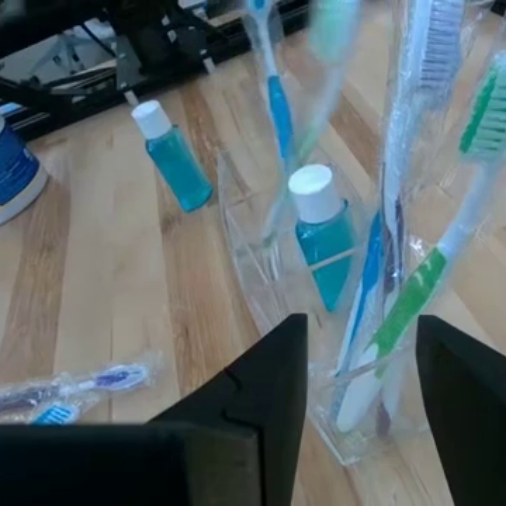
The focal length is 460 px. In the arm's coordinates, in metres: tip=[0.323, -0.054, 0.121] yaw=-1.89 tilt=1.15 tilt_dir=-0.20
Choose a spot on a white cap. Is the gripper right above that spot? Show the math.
White cap: pixel (315, 193)
Spot straight below the gripper: (418, 503)
Error right in the image ≈ -0.024 m
Error up in the image ≈ 0.110 m
Image right, in the arm's axes = (cos(yaw), sin(yaw)) = (cos(-1.89), sin(-1.89)) = (-0.314, -0.949)
Image up, in the arm's axes = (-sin(yaw), cos(yaw)) = (0.949, -0.314)
Move = error right × image right + error up × image up = -0.024 × (-0.314, -0.949) + 0.110 × (0.949, -0.314) = (0.112, -0.012) m
Target = tip + move = (0.323, -0.054) + (0.112, -0.012) = (0.435, -0.066) m
Length of the move = √(0.112² + (-0.012)²) = 0.113 m
Lined up (within 0.02 m)? 0.113 ≥ 0.02, so no
